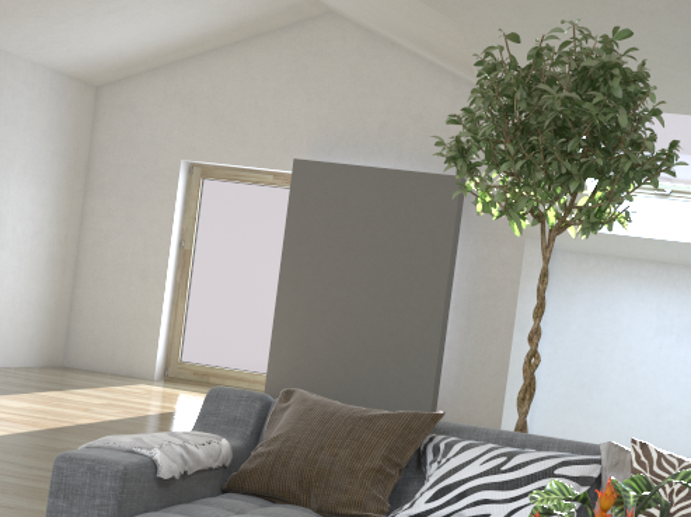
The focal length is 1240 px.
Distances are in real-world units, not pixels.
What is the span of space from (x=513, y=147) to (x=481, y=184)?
188 mm

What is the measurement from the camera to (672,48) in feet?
24.0

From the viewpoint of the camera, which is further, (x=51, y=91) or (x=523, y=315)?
(x=51, y=91)

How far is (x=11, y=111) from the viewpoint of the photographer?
1157 cm

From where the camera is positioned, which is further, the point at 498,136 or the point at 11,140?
the point at 11,140

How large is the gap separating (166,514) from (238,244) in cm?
924

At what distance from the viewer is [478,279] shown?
11339 millimetres

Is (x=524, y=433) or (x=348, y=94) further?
(x=348, y=94)

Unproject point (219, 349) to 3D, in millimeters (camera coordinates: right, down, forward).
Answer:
(-1217, 899, 12392)

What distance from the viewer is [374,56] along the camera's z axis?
38.8ft

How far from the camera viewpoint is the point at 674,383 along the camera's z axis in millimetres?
9837

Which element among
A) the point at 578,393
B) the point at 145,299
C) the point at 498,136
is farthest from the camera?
the point at 145,299

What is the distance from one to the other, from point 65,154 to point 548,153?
29.7ft

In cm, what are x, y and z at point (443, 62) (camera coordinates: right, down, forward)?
(86, -169, 1089)

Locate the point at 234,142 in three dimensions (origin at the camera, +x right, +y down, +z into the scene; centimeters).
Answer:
(-104, -110, 1227)

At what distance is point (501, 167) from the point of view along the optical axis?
3934 millimetres

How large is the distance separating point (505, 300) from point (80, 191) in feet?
14.4

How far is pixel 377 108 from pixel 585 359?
10.6ft

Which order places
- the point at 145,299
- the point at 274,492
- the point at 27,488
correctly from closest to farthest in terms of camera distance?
the point at 274,492 → the point at 27,488 → the point at 145,299

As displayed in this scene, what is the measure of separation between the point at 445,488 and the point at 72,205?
31.8ft

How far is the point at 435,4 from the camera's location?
7597mm

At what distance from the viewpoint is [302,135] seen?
39.5 feet

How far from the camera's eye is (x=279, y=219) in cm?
1228
